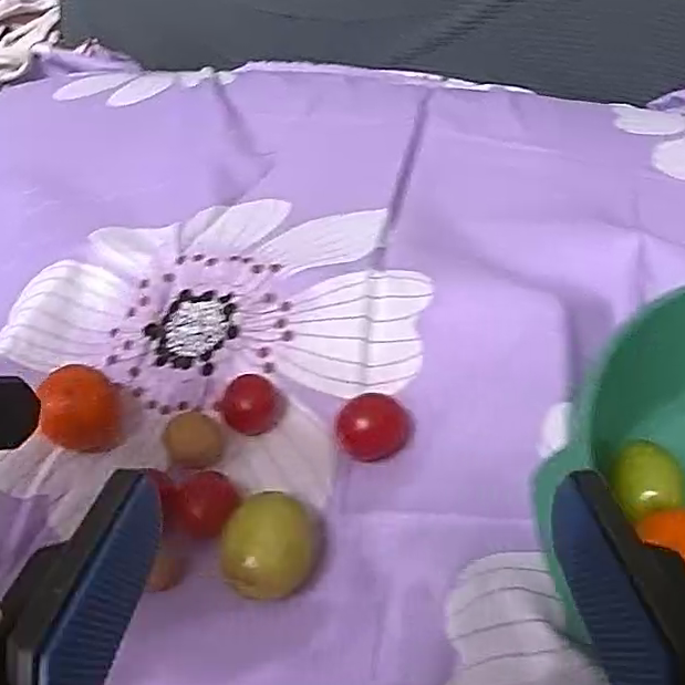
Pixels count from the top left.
Prompt: Along the viewing direction, how far away is the orange near <677, 529>, in inches? Roughly is fine.
Response: 8

Prompt: Checking: how far is the dark red tomato near <370, 424> from the orange near <677, 529>, in inches? Roughly is fine.
Response: 5

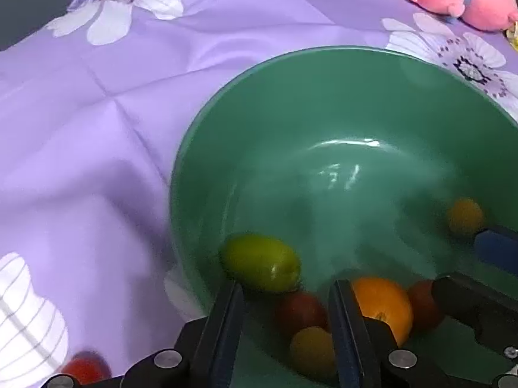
Prompt: Along the viewing direction, how far away is the green bowl, in inches? Roughly is fine.
Response: 10

Prompt: Checking: how far is the yellow-green fruit near <264, 264> from the green bowl near <344, 154>, in inches? Roughly is fine.
Response: 4

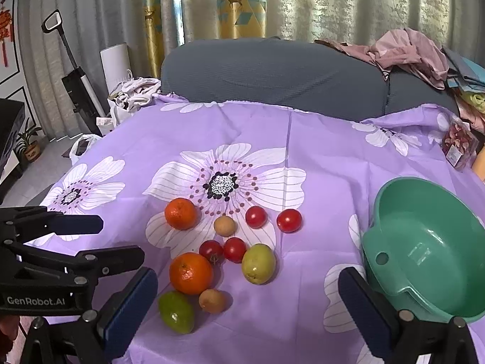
Prompt: Along the viewing direction, how far away is the green bowl, in inches? Roughly is fine.
Response: 9

Prompt: Checking: how far is the purple cloth near <284, 363> from the green bowl near <427, 251>, in inches? Roughly is fine.
Response: 10

